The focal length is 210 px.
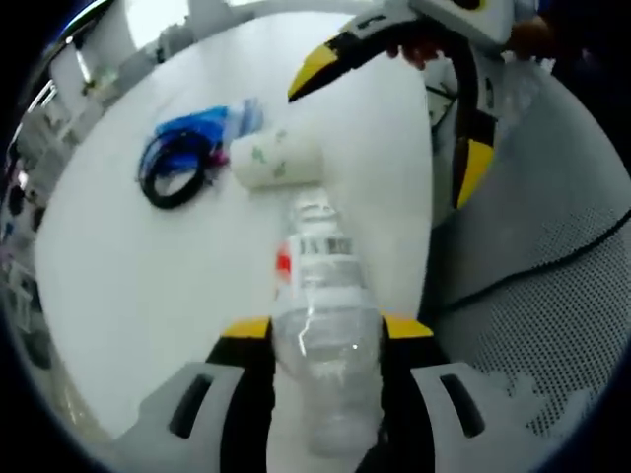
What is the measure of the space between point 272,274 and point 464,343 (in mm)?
182

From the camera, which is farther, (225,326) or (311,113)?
(311,113)

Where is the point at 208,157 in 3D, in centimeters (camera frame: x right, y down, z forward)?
(-13.6, -8.8, 21.0)

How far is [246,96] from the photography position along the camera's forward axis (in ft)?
1.023

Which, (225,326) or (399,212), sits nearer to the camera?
(225,326)

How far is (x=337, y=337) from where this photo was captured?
81mm

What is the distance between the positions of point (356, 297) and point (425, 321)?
0.133 meters

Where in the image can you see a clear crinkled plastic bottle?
(320, 325)

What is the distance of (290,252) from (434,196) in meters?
0.205

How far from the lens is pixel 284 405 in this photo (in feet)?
0.440

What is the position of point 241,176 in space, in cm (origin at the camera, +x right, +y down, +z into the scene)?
(-8.0, -5.3, 18.6)

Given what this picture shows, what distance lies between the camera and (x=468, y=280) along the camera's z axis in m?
0.162

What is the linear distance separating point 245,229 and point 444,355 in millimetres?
196

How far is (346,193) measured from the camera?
0.730 feet

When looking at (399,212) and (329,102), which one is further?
(329,102)

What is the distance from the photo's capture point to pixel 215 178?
8.96 inches

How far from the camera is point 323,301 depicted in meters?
0.092

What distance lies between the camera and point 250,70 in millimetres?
371
